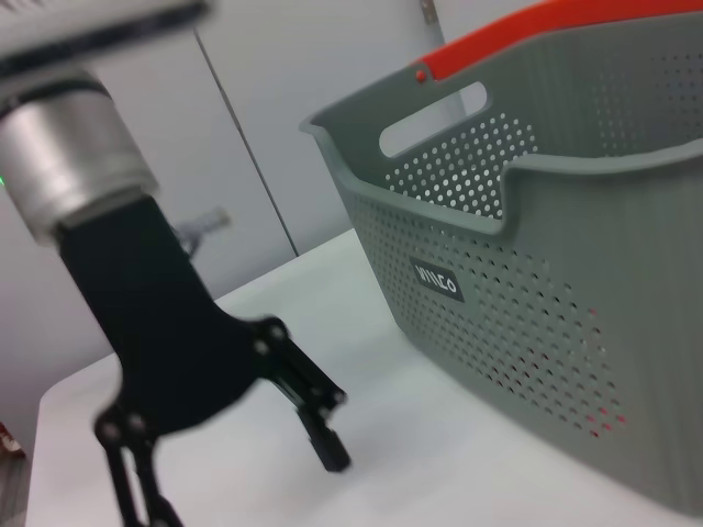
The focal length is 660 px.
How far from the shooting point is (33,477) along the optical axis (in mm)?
597

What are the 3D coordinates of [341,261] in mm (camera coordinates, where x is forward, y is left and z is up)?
(753, 19, 7)

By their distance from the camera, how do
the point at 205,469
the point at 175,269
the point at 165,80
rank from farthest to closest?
the point at 165,80 > the point at 205,469 > the point at 175,269

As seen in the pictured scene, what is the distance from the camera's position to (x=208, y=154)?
2.528ft

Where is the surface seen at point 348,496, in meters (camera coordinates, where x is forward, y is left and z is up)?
(0.425, 0.006, -0.146)

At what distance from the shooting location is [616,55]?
1.724ft

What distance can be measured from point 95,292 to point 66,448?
1.272ft

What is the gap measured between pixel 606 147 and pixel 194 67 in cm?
44.0

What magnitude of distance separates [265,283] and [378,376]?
0.29 m

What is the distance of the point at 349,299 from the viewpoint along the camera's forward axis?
26.12 inches

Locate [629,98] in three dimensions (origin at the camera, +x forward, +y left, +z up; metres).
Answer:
(0.537, -0.217, 0.136)

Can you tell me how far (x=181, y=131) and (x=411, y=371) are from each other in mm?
411

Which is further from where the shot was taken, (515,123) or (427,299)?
(515,123)

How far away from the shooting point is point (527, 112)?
592 millimetres

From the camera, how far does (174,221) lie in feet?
2.56

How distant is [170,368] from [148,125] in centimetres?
49.9

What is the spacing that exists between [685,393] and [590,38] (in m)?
0.36

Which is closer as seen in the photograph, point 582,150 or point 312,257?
point 582,150

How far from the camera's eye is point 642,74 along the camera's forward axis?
20.24 inches

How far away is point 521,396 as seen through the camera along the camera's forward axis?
38.7 cm

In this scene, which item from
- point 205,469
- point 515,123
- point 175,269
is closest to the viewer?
point 175,269

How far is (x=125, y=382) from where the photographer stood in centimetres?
30.2

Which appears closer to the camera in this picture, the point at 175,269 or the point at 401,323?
the point at 175,269
